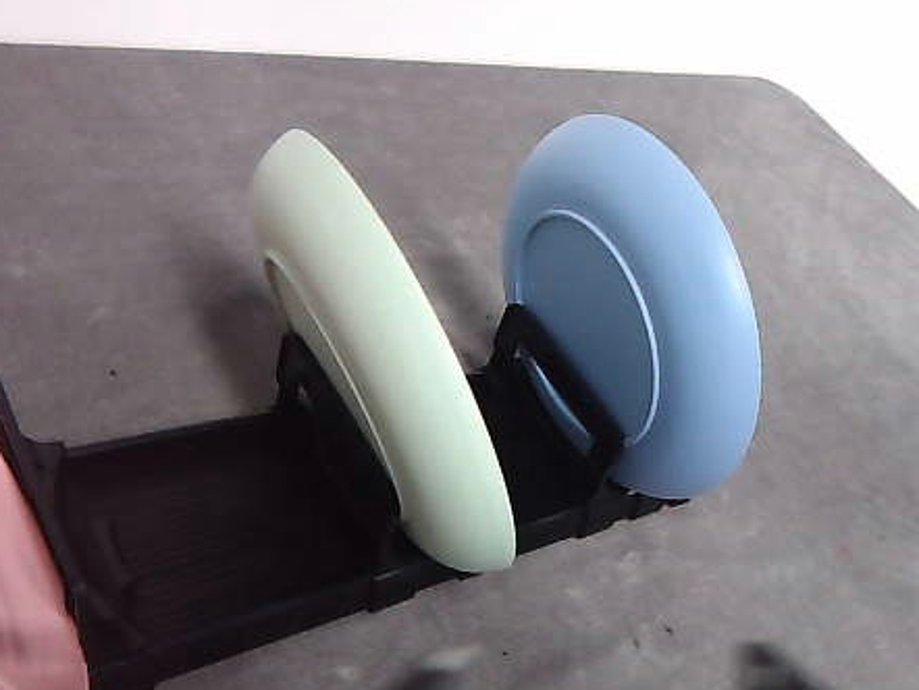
the on-screen vertical direction for getting the black rack at <208, 541> to the blue plate at <620, 256> is up
Moving the black rack at <208, 541> over to the blue plate at <620, 256> requires a horizontal shift in the frame to the right.
